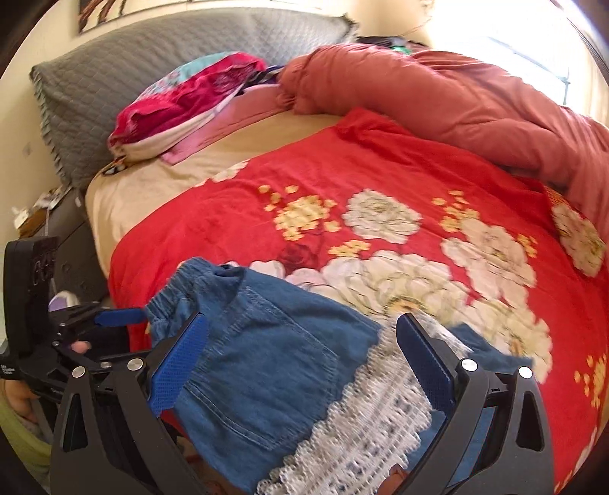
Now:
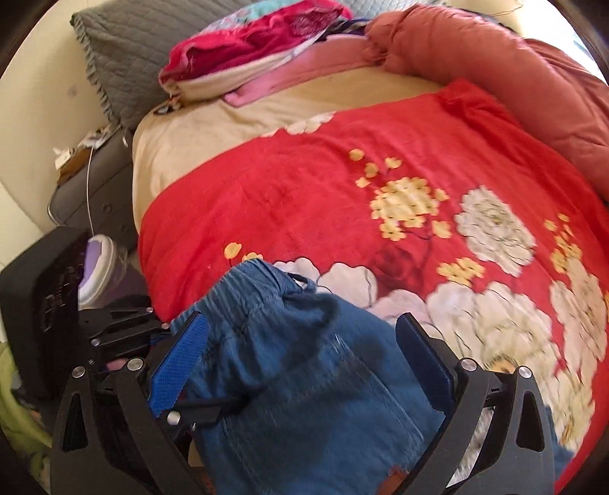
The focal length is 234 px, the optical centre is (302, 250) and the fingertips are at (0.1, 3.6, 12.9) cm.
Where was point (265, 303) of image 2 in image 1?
[204, 275]
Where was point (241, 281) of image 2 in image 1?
[187, 267]
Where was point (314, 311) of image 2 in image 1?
[234, 277]
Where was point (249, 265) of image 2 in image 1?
[193, 260]
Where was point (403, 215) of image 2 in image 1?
[300, 223]
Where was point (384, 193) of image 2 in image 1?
[285, 211]
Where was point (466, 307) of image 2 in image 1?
[355, 270]
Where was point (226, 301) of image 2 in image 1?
[180, 280]
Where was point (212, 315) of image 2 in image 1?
[172, 291]
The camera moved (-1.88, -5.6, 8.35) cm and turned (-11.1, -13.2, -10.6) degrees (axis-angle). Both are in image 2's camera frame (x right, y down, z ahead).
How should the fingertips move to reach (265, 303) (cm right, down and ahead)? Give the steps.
Match in image 1: (204, 275)
Lens distortion: small
Without the rotation = (204, 275) rotated by (11.1, 13.2, 10.6) degrees = (264, 217)
Disparity in y = 217 − 303 = -86 px
Pixels from centre = 217 − 250 = -33 px
Depth = (focal length × move down − pixels from centre × move ahead) / disparity = (234 × (-5.6) − (-33) × 8.35) / (-86) = (-1310.4 − (-275.55)) / (-86) = -1034.85 / (-86) = 12.0 cm
Right of the camera = (x − centre x) × depth / focal length = (265 − 302) × 12.0 / 234 = -1.9 cm
Down from the camera = (y − centre y) × depth / focal length = (303 − 250) × 12.0 / 234 = 2.7 cm
Offset = (right, down, depth) − fingertips = (-1.9, 2.7, 12.0) − (0.1, 3.6, 12.9) = (-2.0, -0.9, -0.9) cm
Between the fingers? maybe
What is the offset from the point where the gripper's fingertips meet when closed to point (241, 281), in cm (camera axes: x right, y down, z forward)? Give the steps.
Match in image 1: (187, 267)
Lens distortion: small
Without the rotation = (187, 267) rotated by (11.1, 13.2, 10.6) degrees = (250, 207)
Disparity in y = 207 − 281 = -74 px
Pixels from centre = 207 − 250 = -43 px
Depth = (focal length × move down − pixels from centre × move ahead) / disparity = (234 × (-5.6) − (-43) × 8.35) / (-74) = (-1310.4 − (-359.05)) / (-74) = -951.35 / (-74) = 12.9 cm
Right of the camera ≈ -3.5 cm
Down from the camera ≈ 1.8 cm
Offset = (right, down, depth) − fingertips = (-3.5, 1.8, 12.9) − (0.1, 3.6, 12.9) = (-3.6, -1.8, 0.0) cm
Between the fingers? maybe
